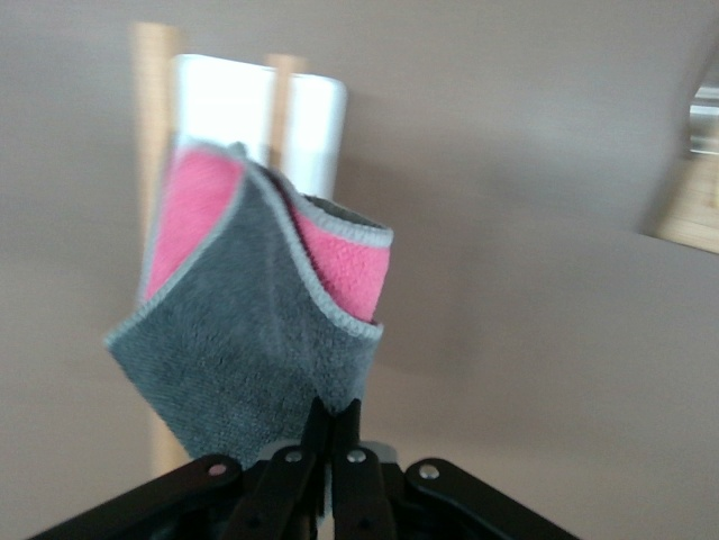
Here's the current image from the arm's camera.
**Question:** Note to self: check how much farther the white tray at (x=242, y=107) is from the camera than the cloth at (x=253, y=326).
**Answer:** Close to 120 millimetres.

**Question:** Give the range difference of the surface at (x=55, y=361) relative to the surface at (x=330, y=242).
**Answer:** The surface at (x=55, y=361) is 209 millimetres farther back.

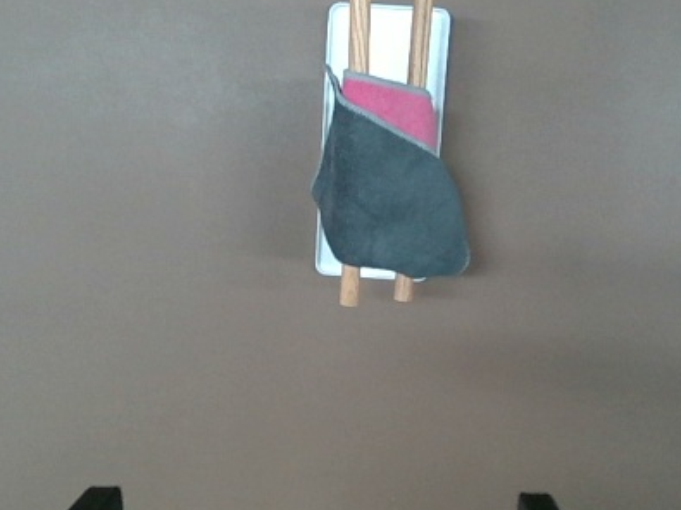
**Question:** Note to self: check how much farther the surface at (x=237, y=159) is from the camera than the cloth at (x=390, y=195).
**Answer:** Close to 127 millimetres.

